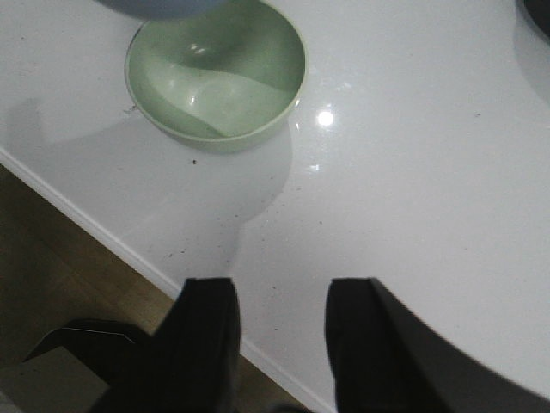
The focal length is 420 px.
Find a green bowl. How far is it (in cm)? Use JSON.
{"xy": [215, 77], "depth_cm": 37.3}
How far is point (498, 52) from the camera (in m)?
0.396
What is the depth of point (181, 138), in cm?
29.7
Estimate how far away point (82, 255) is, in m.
1.070
